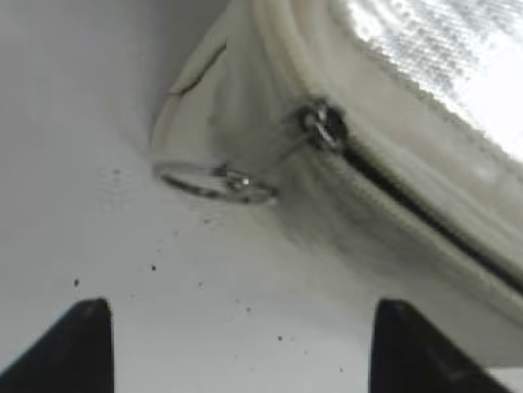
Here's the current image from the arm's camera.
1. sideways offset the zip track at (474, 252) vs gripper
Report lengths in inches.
right 1.8
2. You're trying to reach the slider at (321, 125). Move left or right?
right
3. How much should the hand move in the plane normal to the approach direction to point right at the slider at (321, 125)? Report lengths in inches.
right 0.6, then up 1.5
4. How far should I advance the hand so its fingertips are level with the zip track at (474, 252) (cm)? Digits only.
1.9
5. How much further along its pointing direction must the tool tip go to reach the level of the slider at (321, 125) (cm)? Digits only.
2.4
